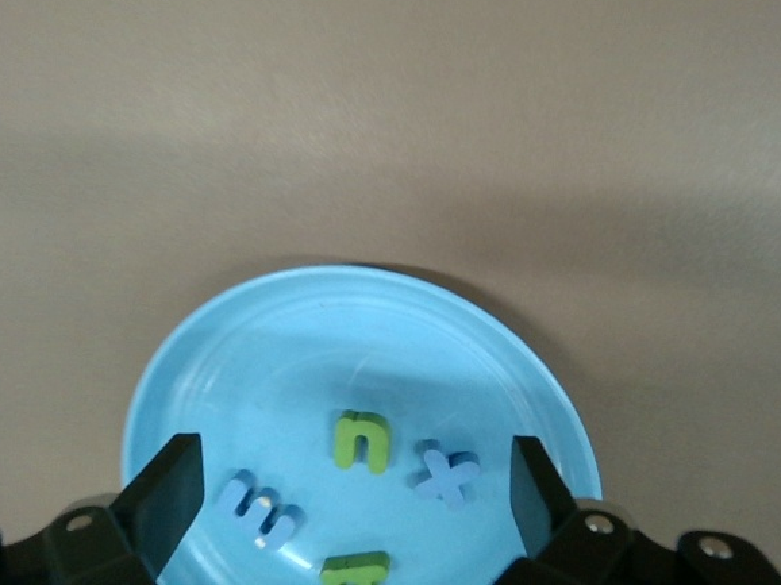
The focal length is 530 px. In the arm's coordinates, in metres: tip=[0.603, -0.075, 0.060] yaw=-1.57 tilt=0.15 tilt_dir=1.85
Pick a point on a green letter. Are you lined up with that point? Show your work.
Green letter: at (356, 423)
Going straight down, the gripper lands at: (386, 392)
Gap right in the picture: about -0.013 m
Gap up in the picture: about -0.012 m
Picture right, in the arm's axes = (cos(yaw), sin(yaw)) = (cos(-1.57), sin(-1.57)) = (0.001, -1.000)
Picture up, in the arm's axes = (-sin(yaw), cos(yaw)) = (1.000, 0.001)
Move = gap right * picture right + gap up * picture up = -0.013 * (0.001, -1.000) + (-0.012) * (1.000, 0.001) = (-0.012, 0.013) m
Goal = tip + move = (0.603, -0.075) + (-0.012, 0.013) = (0.591, -0.062) m
Distance to move = sqrt((-0.012)^2 + 0.013^2) = 0.018 m
Lined up (within 0.02 m)? 0.018 < 0.02, so yes
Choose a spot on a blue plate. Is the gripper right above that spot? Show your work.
Blue plate: at (299, 347)
Going straight down, the gripper lands at: (386, 392)
Gap right in the picture: about -0.038 m
Gap up in the picture: about 0.019 m
Picture right, in the arm's axes = (cos(yaw), sin(yaw)) = (cos(-1.57), sin(-1.57)) = (0.001, -1.000)
Picture up, in the arm's axes = (-sin(yaw), cos(yaw)) = (1.000, 0.001)
Move = gap right * picture right + gap up * picture up = -0.038 * (0.001, -1.000) + 0.019 * (1.000, 0.001) = (0.019, 0.038) m
Goal = tip + move = (0.603, -0.075) + (0.019, 0.038) = (0.622, -0.037) m
Distance to move = sqrt(0.019^2 + 0.038^2) = 0.042 m
Lined up (within 0.02 m)? 0.042 >= 0.02, so no
